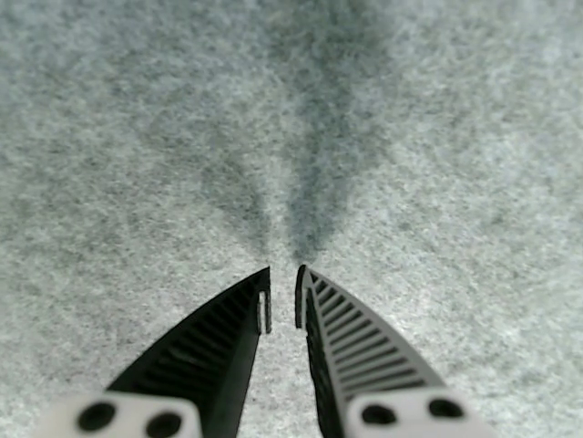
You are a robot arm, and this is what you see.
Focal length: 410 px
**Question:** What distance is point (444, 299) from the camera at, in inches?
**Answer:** The camera sees point (444, 299) at a depth of 5.3 in.

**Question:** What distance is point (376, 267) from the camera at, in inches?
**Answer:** The camera sees point (376, 267) at a depth of 5.0 in.

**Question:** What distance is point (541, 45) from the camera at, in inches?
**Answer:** The camera sees point (541, 45) at a depth of 3.9 in.

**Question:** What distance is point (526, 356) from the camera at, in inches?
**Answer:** The camera sees point (526, 356) at a depth of 5.7 in.

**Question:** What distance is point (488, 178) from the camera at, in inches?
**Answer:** The camera sees point (488, 178) at a depth of 4.5 in.

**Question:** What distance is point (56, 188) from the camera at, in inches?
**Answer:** The camera sees point (56, 188) at a depth of 4.7 in.

